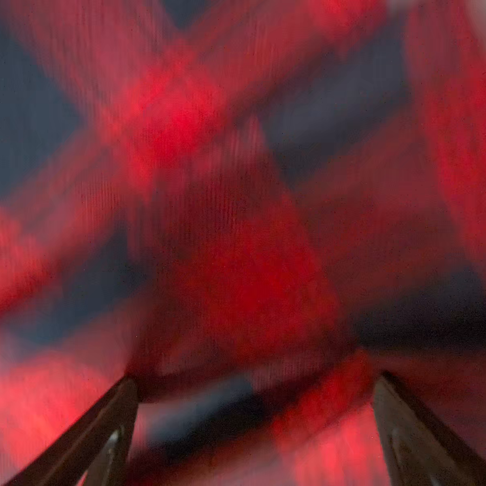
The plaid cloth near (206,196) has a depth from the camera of 9 centimetres.
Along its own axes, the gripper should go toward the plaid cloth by 1 centimetre to the left and 6 centimetres up.
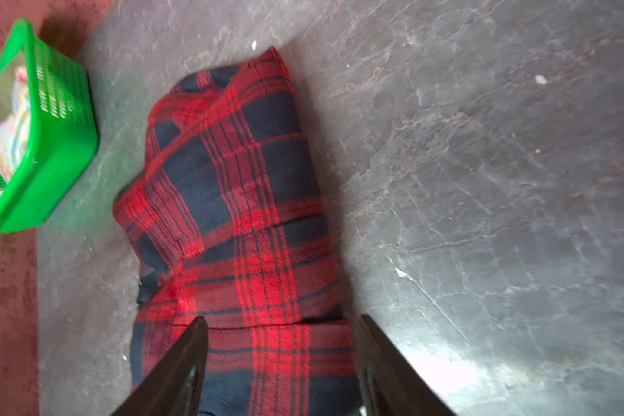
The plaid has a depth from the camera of 19 centimetres.
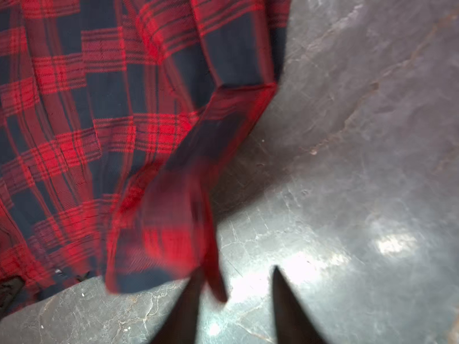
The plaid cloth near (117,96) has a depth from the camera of 20 centimetres.
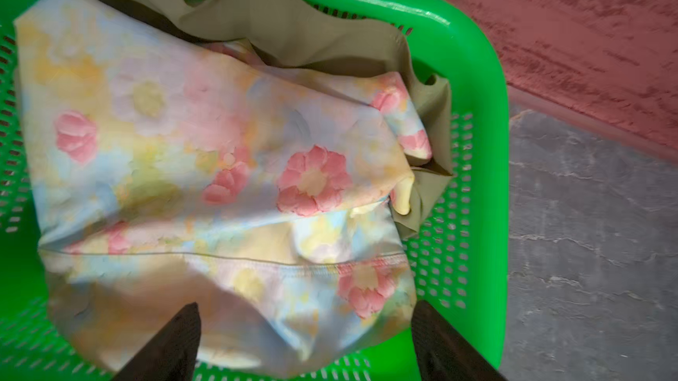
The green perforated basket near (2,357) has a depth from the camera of 14 centimetres.
